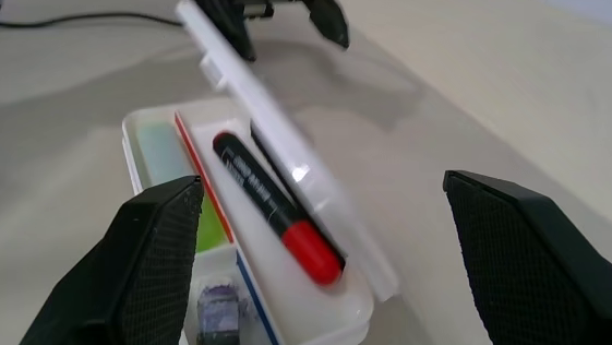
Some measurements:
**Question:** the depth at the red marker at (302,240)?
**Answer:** approximately 206 millimetres

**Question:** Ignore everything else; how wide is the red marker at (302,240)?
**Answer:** approximately 15 millimetres

